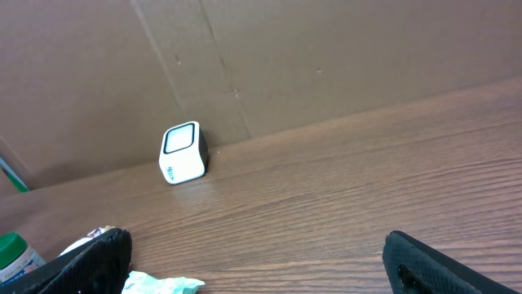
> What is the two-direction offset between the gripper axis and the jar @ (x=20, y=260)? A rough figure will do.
Left 32 centimetres, down 22 centimetres
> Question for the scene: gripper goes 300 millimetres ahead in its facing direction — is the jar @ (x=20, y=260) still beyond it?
No
